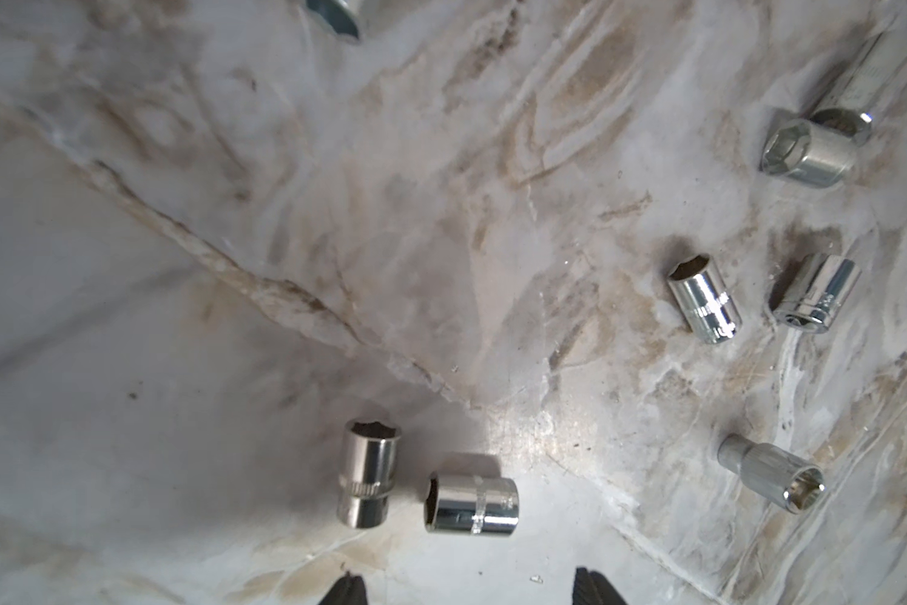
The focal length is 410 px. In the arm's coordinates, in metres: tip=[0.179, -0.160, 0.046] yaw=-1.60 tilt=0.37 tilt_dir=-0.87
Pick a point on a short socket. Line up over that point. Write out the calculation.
Short socket: pixel (707, 306)
Spot straight below the gripper: (451, 535)
Offset right in the image ≈ 0.081 m
Offset up in the image ≈ 0.058 m
Image right, in the arm's axes = (cos(yaw), sin(yaw)) = (cos(-1.60), sin(-1.60)) = (-0.029, -1.000)
Image up, in the arm's axes = (-sin(yaw), cos(yaw)) = (1.000, -0.029)
Move = offset right × image right + offset up × image up = 0.081 × (-0.029, -1.000) + 0.058 × (1.000, -0.029) = (0.056, -0.083) m
Target = tip + move = (0.179, -0.160) + (0.056, -0.083) = (0.235, -0.243) m
Distance to move = √(0.056² + (-0.083)²) = 0.100 m
Already lined up (within 0.02 m)? 0.100 ≥ 0.02, so no
